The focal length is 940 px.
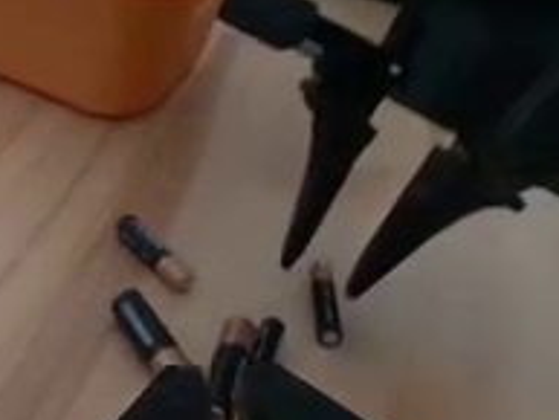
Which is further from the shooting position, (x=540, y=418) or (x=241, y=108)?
(x=241, y=108)

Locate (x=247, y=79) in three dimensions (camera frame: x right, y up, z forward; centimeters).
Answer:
(-2.0, 7.5, 54.6)

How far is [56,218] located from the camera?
40.2 centimetres

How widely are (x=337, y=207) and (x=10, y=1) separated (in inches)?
7.36

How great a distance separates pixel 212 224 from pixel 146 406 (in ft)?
1.12

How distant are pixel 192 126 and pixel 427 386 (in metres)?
0.19

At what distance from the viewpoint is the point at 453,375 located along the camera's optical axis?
1.302ft

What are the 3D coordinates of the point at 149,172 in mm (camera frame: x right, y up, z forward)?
(-64, 18, 448)

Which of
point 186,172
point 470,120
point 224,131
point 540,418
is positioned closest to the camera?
point 470,120

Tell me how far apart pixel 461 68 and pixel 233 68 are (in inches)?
9.86

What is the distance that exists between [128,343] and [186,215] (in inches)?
3.49

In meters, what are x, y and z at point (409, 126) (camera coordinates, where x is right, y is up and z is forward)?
(0.071, 0.047, 0.552)

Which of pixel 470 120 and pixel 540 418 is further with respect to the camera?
pixel 540 418

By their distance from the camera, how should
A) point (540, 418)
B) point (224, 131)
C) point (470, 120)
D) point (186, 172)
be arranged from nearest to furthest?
point (470, 120) < point (540, 418) < point (186, 172) < point (224, 131)

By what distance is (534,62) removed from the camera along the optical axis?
31.5cm

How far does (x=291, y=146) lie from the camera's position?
50.2cm

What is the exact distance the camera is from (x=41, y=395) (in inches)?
12.79

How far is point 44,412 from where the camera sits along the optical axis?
319 mm

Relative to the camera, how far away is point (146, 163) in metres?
0.45

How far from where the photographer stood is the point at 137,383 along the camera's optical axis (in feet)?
1.12

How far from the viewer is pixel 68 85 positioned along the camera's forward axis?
0.46m

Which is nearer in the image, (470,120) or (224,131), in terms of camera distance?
(470,120)

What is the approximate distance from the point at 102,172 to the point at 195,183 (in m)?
0.04
